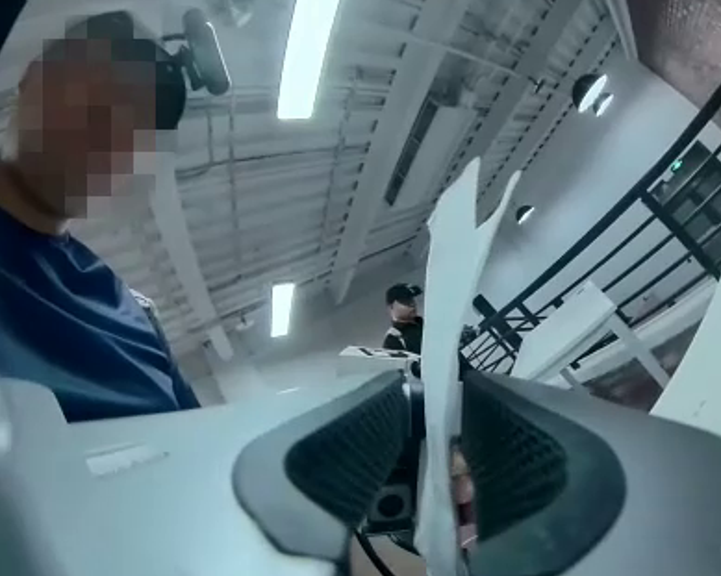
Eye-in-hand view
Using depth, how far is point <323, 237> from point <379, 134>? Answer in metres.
roughly 1.416m
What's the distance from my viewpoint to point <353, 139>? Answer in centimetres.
roughly 234.1cm
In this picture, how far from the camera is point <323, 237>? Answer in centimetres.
roughly 333.0cm
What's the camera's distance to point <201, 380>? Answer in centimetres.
roughly 355.1cm
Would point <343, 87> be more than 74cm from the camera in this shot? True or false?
true
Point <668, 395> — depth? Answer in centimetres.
roughly 29.3cm
